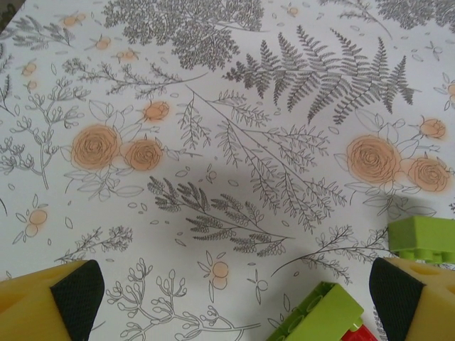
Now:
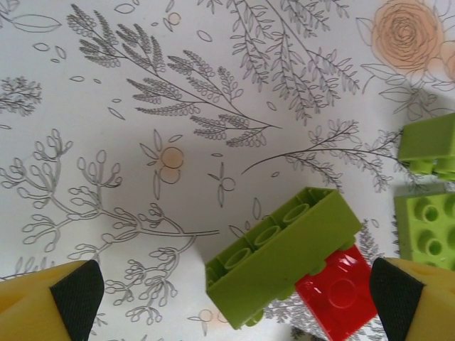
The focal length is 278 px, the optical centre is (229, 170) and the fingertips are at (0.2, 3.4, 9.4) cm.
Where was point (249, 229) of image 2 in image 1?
[283, 320]
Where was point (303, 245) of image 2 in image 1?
[322, 328]
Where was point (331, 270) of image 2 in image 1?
out of view
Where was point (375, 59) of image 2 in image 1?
[353, 179]
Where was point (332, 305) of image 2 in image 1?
out of view
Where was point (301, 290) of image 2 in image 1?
out of view
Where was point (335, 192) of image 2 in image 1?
[338, 284]
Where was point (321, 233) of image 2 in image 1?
[334, 317]
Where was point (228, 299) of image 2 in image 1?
out of view
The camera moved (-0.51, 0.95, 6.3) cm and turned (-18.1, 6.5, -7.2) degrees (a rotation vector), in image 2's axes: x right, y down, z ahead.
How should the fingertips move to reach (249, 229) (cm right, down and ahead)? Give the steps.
Same point in image 1: (283, 320)
Lens distortion: small
With the camera's turn undone = (283, 320) rotated by (18.1, -6.5, 7.2) degrees = (235, 222)
Parallax in x = 235 - 249 = -14 px
Pixels from centre = 235 - 229 = 6 px
Depth = (focal length × move right - pixels from centre × move ahead) / parallax = (278 × (-0.51) - 6 × 6.3) / (-14) = (-141.78 - 37.8) / (-14) = -179.58 / (-14) = 12.8 cm
Right of the camera = (x - centre x) × depth / focal length = (249 - 229) × 12.8 / 278 = 0.9 cm
Down from the camera = (y - centre y) × depth / focal length = (229 - 170) × 12.8 / 278 = 2.7 cm
Offset = (right, down, depth) - fingertips = (0.9, 2.7, 12.8) - (0.2, 3.4, 9.4) = (0.7, -0.7, 3.4) cm
Between the fingers? no
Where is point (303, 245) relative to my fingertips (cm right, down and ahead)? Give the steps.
Same point in image 1: (322, 328)
Lens distortion: small
With the camera's turn undone = (322, 328) rotated by (18.1, -6.5, 7.2) degrees = (267, 231)
Parallax in x = 267 - 303 = -36 px
Pixels from centre = 267 - 229 = 38 px
Depth = (focal length × move right - pixels from centre × move ahead) / parallax = (278 × (-0.51) - 38 × 6.3) / (-36) = (-141.78 - 239.4) / (-36) = -381.18 / (-36) = 10.6 cm
Right of the camera = (x - centre x) × depth / focal length = (303 - 229) × 10.6 / 278 = 2.8 cm
Down from the camera = (y - centre y) × depth / focal length = (245 - 170) × 10.6 / 278 = 2.9 cm
Offset = (right, down, depth) - fingertips = (2.8, 2.9, 10.6) - (0.2, 3.4, 9.4) = (2.6, -0.5, 1.2) cm
Between the fingers? maybe
